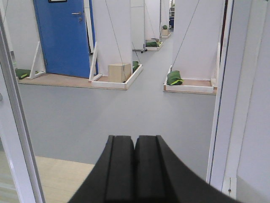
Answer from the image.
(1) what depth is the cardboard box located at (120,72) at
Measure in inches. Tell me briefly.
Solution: Looking through the camera, the cardboard box located at (120,72) is about 116.8 inches away.
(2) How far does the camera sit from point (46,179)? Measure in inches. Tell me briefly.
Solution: From where the picture was taken, point (46,179) is about 53.8 inches away.
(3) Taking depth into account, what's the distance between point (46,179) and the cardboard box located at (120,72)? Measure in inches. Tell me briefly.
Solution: Between point (46,179) and the cardboard box located at (120,72), the distance is 73.1 inches.
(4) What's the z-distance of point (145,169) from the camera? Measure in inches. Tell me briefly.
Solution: The distance from the camera to point (145,169) is 3.3 inches.
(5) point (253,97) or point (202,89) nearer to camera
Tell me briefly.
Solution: Between point (253,97) and point (202,89), the one closer to the camera is point (253,97).
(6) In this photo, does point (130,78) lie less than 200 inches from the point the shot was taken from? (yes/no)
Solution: yes
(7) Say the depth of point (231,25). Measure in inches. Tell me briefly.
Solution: From the lens, point (231,25) is about 16.8 inches away.
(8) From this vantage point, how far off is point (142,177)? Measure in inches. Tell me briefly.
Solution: Along the camera's viewing axis, point (142,177) is 3.1 inches out.
